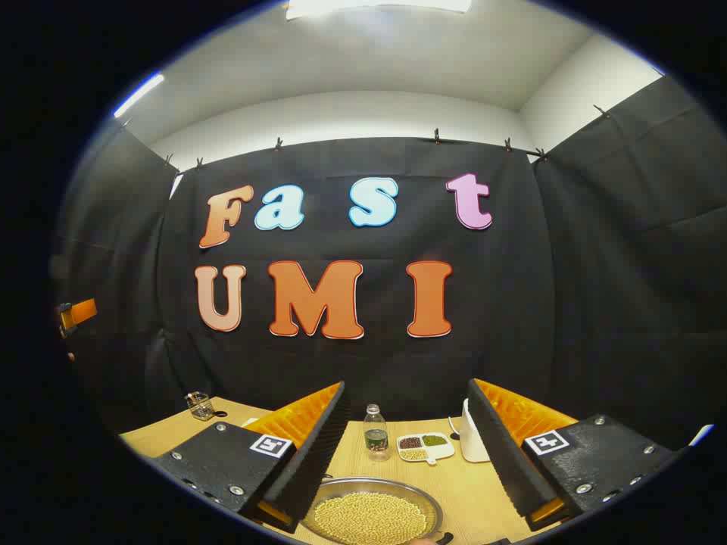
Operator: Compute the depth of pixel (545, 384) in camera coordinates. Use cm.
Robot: That's 70.3 centimetres.
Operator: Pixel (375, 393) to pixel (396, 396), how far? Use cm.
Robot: The distance is about 7.8 centimetres.
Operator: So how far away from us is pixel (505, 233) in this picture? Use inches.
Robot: 33.9 inches from the camera.
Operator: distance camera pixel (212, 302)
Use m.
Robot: Its depth is about 0.858 metres.
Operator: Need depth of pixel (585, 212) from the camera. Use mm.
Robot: 642 millimetres, roughly.
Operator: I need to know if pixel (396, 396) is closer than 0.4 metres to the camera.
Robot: No.
